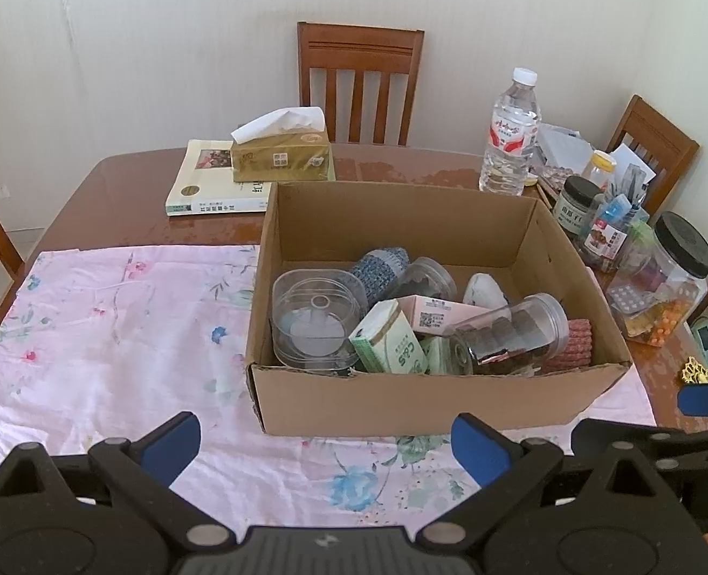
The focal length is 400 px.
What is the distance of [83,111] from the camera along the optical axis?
45.32 inches

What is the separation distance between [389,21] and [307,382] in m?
1.241

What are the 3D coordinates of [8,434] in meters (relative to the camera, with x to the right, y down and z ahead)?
(-0.328, 0.133, 0.257)

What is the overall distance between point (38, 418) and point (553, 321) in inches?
18.08

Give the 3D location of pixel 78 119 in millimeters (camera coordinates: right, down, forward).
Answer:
(-1026, -671, 1170)

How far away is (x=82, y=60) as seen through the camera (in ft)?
3.305

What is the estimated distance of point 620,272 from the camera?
43.9cm

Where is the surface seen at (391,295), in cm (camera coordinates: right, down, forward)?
(3.5, 0.7, 37.3)

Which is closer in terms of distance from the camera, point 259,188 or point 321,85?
point 259,188

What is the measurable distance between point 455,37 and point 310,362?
4.125ft

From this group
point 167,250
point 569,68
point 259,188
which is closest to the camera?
point 167,250

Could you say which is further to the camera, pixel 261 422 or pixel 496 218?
pixel 496 218

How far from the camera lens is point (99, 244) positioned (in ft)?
1.497

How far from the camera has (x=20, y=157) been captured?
121.2cm

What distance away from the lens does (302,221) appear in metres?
0.413

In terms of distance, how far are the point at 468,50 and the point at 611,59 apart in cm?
58.9

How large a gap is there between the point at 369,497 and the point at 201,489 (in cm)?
13.2

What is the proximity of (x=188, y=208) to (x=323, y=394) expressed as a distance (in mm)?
366

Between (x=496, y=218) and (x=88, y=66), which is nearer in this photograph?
(x=496, y=218)

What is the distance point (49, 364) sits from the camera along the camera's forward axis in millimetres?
320

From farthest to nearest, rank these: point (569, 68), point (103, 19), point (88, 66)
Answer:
point (569, 68), point (88, 66), point (103, 19)

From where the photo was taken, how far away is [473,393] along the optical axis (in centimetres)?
25.7

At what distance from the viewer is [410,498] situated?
282 millimetres
